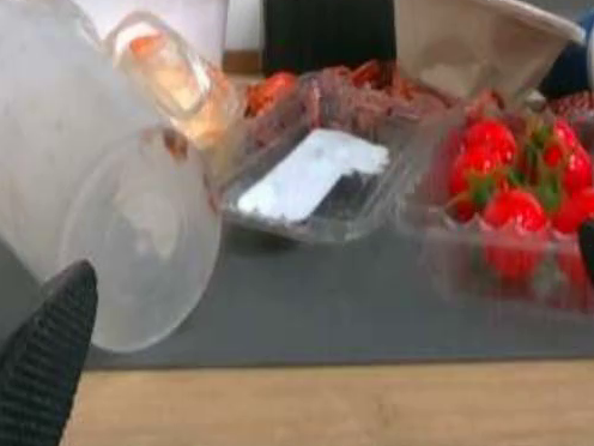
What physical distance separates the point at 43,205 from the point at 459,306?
14.2 centimetres

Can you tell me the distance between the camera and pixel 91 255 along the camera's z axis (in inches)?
6.66

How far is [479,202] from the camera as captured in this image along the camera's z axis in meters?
0.26

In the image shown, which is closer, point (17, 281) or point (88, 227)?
point (88, 227)

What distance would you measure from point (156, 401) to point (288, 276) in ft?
0.26

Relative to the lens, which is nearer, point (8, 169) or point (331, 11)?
point (8, 169)

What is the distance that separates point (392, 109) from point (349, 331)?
212 mm

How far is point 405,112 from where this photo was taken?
1.264ft

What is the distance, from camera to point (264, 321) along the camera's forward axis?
0.672ft

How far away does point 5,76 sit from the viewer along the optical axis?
0.20 metres

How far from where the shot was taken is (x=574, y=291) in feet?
0.64

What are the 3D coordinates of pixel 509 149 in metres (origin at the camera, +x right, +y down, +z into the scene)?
(0.104, -0.027, 0.287)

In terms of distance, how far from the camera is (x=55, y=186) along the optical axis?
0.17m

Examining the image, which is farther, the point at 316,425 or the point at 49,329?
the point at 316,425

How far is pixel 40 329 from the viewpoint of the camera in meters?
0.09

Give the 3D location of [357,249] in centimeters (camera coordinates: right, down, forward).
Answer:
(2.6, 0.9, 25.3)

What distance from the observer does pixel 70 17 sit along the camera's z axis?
239mm

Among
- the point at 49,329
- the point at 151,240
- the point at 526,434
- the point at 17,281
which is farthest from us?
the point at 17,281

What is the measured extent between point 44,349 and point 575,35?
0.38m

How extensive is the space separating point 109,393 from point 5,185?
6.1 cm

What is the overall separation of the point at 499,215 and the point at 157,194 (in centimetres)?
12.3

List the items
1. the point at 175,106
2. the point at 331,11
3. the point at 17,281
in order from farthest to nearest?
the point at 331,11
the point at 175,106
the point at 17,281

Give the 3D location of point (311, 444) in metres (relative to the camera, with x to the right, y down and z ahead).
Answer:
(0.004, 0.044, 0.154)
